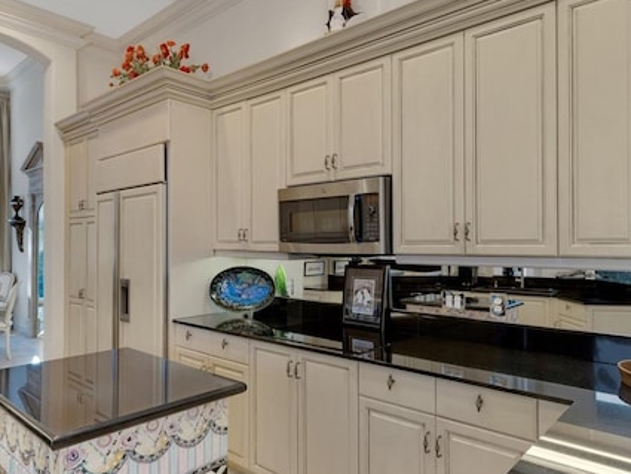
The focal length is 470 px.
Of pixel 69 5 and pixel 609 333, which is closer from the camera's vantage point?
pixel 609 333

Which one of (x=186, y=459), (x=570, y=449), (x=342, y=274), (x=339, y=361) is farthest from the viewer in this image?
(x=342, y=274)

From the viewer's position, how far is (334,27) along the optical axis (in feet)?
9.66

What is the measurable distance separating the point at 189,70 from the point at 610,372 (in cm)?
312

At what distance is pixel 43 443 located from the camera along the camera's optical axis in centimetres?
132

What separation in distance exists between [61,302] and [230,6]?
3.16m

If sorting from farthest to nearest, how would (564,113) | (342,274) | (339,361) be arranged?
(342,274) > (339,361) > (564,113)

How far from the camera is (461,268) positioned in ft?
8.06

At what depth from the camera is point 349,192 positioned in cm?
262

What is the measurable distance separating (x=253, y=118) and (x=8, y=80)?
6.17 m

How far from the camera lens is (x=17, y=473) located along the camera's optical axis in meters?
1.51

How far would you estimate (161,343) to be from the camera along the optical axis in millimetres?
3278

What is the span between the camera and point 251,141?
10.5 ft

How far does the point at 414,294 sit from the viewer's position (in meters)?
2.68

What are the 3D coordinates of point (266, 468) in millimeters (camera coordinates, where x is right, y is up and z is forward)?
(-280, -1314, 2677)

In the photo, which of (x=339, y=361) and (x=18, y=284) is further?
(x=18, y=284)

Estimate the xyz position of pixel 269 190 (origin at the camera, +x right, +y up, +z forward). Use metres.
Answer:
(-0.30, 0.30, 3.09)

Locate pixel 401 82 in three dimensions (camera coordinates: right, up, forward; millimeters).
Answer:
(442, 796, 2438)

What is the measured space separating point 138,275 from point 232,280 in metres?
0.68

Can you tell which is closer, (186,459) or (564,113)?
(186,459)

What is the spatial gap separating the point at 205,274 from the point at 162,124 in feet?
3.60

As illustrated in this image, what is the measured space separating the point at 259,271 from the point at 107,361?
5.28ft

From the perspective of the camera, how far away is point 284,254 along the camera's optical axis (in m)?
3.17
